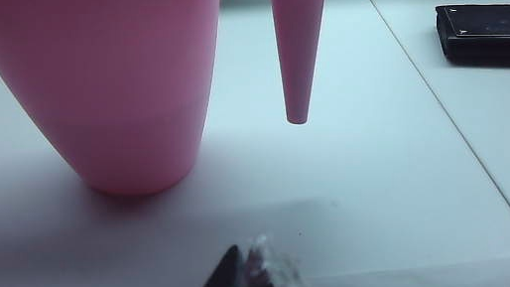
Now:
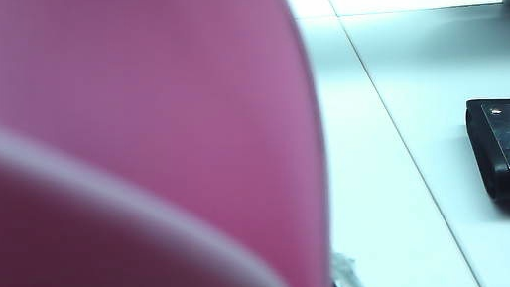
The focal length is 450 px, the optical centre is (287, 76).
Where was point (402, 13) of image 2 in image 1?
out of view
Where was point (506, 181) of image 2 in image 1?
[453, 43]
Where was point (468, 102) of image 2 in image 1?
[436, 7]
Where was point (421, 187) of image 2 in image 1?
[402, 54]
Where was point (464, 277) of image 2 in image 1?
[423, 89]
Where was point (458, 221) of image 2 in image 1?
[424, 68]
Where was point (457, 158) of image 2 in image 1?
[428, 41]
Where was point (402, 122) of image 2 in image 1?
[394, 25]
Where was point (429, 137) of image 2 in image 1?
[411, 32]
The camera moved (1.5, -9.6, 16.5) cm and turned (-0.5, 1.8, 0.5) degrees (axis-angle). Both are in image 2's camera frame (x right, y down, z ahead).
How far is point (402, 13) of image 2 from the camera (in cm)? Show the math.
In image 1: out of view, so can't triangulate
Depth ~ 50.2 cm
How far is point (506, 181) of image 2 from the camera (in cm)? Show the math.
In image 1: (453, 43)
Lens distortion: small
Without the rotation = (453, 43) rotated by (0.5, -1.8, -0.5) degrees = (437, 38)
Shift in y = 38 - 181 = -143 px
Pixels from centre = 38 - 76 = -38 px
Depth = (focal length * move down - pixels from centre * move ahead) / shift = (450 * (-9.6) - (-38) * 16.5) / (-143) = (-4320 - (-627)) / (-143) = -3693 / (-143) = 25.8 cm
